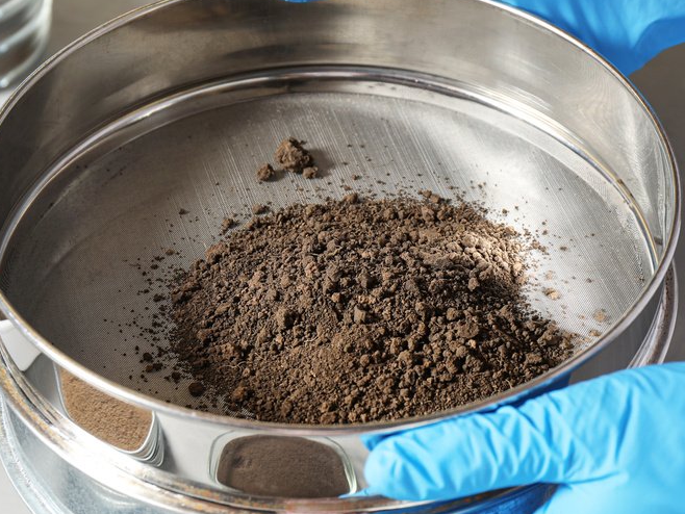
Q1. I want to know how far the blue nitrile glove near (665, 500) is from the camera. In centimetres, please. Answer in JSON.
A1. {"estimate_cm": 47.0}

Q2. I need to know which is nearer the camera, the soil powder pile near (361, 313) or the metal sieve near (193, 166). Answer in JSON.
A2. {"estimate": "soil powder pile"}

Q3. Which is farther from the spot the photo was taken from, the surface at (197, 429) or the surface at (181, 220)? Answer in JSON.
A3. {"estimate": "surface at (181, 220)"}

Q4. Is the surface at (479, 206) in excess of 30 cm from the lens? Answer in JSON.
A4. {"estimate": true}

